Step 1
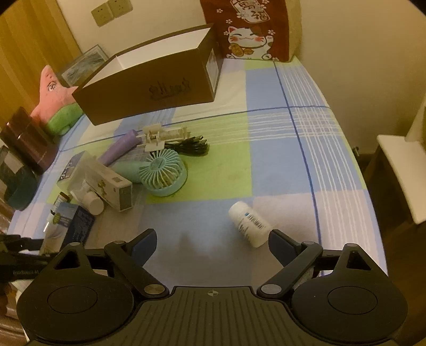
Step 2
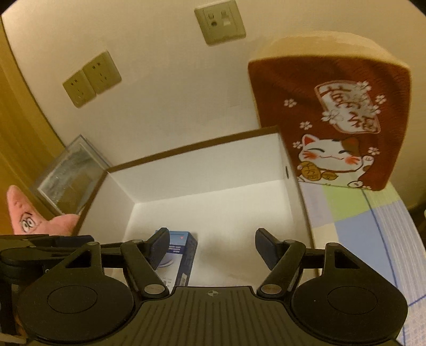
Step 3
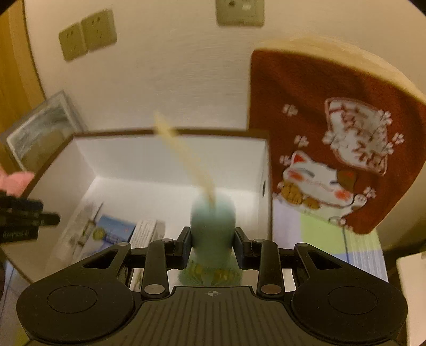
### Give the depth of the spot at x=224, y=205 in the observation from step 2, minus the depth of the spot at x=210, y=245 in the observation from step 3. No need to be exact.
241 mm

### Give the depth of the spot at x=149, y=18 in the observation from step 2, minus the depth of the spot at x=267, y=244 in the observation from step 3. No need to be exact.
199 mm

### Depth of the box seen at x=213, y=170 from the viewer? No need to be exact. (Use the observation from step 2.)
352 mm

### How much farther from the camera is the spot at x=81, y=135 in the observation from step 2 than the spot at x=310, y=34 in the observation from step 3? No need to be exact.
218 mm

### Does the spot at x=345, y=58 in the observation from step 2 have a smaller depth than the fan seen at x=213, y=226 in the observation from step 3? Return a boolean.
false

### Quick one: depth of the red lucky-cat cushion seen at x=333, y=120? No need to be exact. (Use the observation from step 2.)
230 mm

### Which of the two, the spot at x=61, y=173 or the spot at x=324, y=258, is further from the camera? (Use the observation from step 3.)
the spot at x=61, y=173

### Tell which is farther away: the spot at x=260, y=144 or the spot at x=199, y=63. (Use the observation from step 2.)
the spot at x=199, y=63

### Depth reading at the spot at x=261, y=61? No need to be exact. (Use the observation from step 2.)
217 mm

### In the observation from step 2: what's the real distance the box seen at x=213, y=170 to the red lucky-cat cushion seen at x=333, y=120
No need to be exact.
216 mm

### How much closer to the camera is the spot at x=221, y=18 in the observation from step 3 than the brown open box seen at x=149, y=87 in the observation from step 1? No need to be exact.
89 mm

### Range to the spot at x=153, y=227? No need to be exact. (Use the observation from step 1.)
246 mm

